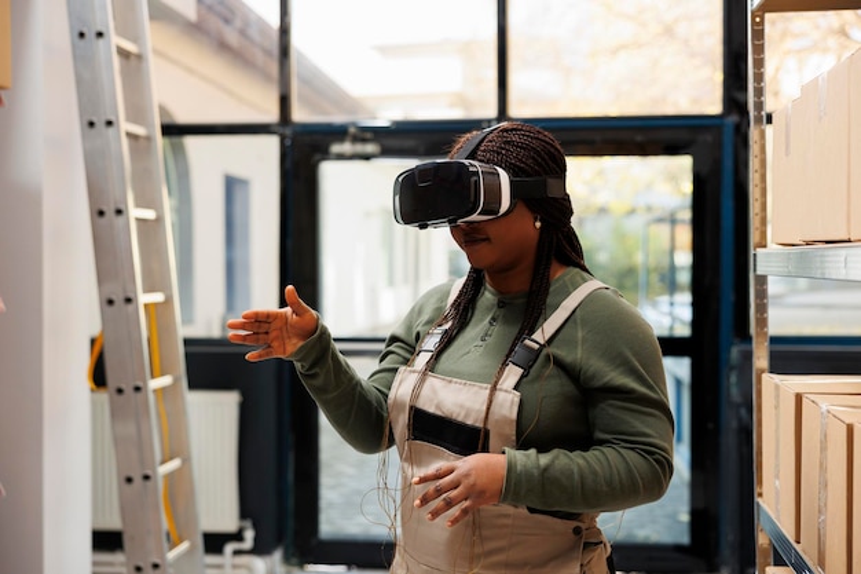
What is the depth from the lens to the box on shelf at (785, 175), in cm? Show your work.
Edges: (780, 109), (786, 244)
Real span across the view ≈ 25.0 cm
Span in the image = √((786 − 780)² + (244 − 109)²) = 135 px
Focal length ≈ 940 px
Distance from the camera = focal length × real span / span in the image = 940 × 25.0 / 135 = 174.1 cm
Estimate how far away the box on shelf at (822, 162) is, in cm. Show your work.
Edges: (824, 72), (824, 241)
Real span across the view ≈ 25.9 cm
Span in the image = 241 − 72 = 169 px
Distance from the camera = focal length × real span / span in the image = 940 × 25.9 / 169 = 144.1 cm
